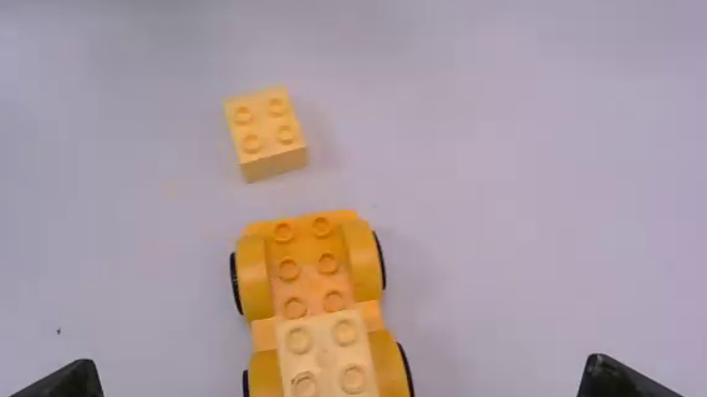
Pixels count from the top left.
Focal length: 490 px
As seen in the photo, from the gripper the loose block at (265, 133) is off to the left.
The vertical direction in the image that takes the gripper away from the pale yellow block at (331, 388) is up.
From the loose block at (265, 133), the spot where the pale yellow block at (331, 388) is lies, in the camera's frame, 31 millimetres right, 94 millimetres down and 65 millimetres back.
